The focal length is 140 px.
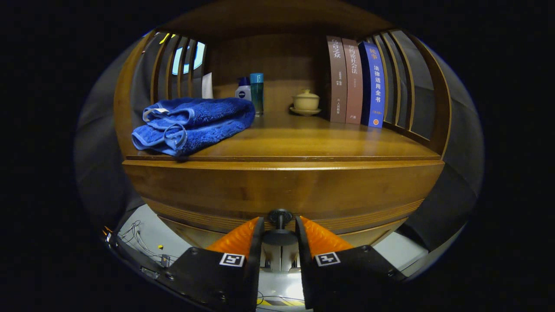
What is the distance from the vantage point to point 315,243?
8.7 centimetres

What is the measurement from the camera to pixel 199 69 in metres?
0.303

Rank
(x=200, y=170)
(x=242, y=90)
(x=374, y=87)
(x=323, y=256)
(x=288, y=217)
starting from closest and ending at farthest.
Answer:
(x=323, y=256), (x=200, y=170), (x=288, y=217), (x=374, y=87), (x=242, y=90)

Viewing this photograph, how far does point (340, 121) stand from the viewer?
0.280m

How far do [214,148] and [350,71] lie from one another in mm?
314

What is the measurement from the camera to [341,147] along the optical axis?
143 millimetres

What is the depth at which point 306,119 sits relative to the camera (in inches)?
11.60

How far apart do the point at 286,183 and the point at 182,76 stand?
1.350 ft

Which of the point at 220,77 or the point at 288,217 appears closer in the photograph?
the point at 288,217

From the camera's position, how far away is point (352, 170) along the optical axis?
0.360 ft

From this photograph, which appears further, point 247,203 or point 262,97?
point 262,97

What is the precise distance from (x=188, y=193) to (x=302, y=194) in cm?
12.0

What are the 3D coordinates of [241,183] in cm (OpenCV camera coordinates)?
(-3.3, 2.1, 11.8)

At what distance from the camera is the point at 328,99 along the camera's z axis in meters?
0.281

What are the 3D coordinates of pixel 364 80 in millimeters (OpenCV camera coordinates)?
(193, -212, 228)

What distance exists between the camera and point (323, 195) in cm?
12.4

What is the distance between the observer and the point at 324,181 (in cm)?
11.6

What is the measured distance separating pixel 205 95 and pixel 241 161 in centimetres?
34.2

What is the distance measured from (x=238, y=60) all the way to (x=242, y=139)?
0.400 metres

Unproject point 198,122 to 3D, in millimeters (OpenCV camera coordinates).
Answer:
(-97, -53, 143)

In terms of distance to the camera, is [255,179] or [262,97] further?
[262,97]

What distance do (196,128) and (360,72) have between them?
34.1 centimetres

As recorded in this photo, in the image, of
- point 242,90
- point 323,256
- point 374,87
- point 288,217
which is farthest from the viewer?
point 242,90
